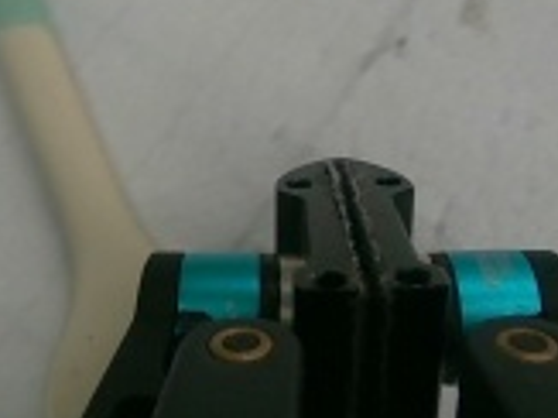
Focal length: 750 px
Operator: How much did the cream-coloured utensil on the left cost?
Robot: Can't tell from the photo.
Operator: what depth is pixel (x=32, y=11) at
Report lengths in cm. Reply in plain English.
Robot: Roughly 12.3 centimeters.
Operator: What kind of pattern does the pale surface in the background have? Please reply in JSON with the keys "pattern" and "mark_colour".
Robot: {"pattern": "marble-like streaks and blotches", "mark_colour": "grey"}
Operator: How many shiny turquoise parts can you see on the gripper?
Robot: There are two shiny turquoise parts.
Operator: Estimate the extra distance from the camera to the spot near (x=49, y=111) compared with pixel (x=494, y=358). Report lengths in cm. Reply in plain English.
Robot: Around 4.8 centimeters, I think.
